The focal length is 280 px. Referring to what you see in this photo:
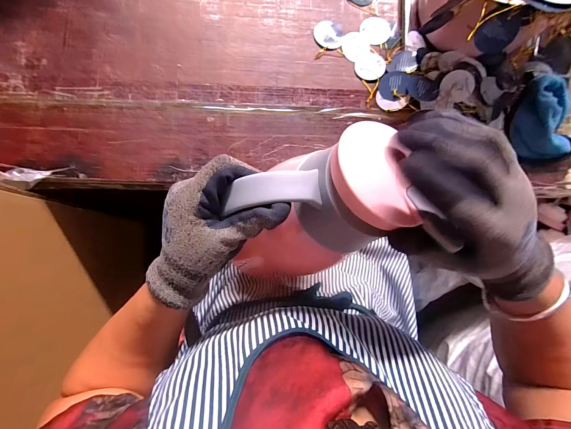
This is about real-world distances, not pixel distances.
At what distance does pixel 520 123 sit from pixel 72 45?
2.473 feet

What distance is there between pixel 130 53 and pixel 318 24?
0.32 m

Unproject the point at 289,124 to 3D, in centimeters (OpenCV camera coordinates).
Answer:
(0.7, -14.9, 47.1)

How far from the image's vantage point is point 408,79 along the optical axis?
476mm

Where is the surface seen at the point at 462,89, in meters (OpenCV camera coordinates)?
(0.288, -0.204, 0.464)

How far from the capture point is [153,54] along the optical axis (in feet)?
1.53

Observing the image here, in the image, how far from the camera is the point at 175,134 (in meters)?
0.46

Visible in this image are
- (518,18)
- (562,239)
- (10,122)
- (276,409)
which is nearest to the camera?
(276,409)

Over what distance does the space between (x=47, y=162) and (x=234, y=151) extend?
28.0 centimetres

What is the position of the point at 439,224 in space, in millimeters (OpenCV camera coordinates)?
(104, 7, 193)

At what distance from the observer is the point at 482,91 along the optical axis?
18.28 inches

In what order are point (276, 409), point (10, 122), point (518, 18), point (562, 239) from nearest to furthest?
1. point (276, 409)
2. point (518, 18)
3. point (10, 122)
4. point (562, 239)

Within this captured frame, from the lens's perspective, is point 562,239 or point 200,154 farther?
point 562,239

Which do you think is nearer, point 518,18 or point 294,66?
point 518,18

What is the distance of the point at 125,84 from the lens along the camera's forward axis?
45.9 centimetres

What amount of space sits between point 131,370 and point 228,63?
1.496 feet

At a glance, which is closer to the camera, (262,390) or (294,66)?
(262,390)

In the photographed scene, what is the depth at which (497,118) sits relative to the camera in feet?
1.59

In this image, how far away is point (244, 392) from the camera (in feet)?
0.65

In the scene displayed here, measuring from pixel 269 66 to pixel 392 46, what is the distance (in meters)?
0.22

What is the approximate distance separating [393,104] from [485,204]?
35.7 centimetres

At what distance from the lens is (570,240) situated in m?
0.63

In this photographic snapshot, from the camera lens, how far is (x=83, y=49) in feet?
1.50
